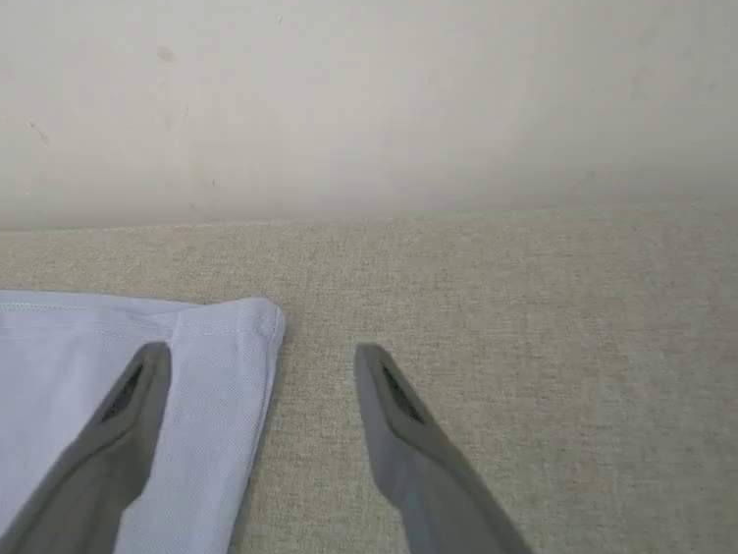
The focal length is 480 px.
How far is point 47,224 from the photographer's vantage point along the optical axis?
1.306 feet

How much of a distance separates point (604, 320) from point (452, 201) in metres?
0.173

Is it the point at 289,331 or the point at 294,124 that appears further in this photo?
the point at 294,124

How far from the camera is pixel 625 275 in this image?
26.1 cm

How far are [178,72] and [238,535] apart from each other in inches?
10.27

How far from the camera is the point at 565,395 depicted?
21.6 centimetres

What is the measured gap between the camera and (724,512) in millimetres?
189

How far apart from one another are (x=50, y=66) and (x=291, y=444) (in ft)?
0.905

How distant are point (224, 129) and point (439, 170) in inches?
6.07

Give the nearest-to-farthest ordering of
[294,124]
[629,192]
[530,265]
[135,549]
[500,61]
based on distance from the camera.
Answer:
1. [135,549]
2. [530,265]
3. [500,61]
4. [294,124]
5. [629,192]

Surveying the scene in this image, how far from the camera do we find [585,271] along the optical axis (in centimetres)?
26.2

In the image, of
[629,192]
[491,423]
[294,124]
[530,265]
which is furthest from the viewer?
[629,192]

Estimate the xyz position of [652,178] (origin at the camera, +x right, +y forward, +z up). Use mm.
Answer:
(191, 378, 67)

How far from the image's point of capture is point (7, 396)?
0.208m

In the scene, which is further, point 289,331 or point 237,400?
point 289,331

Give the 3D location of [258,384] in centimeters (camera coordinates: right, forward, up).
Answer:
(-5.0, 21.4, -4.9)

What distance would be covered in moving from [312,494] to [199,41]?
0.250 m

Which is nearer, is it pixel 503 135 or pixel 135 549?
pixel 135 549

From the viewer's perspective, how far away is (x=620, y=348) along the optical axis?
0.759ft

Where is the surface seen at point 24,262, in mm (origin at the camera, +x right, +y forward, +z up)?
(-222, 276, 10)

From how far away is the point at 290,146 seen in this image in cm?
34.1

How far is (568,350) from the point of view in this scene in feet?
0.754

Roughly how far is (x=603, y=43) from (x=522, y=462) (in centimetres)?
22.7
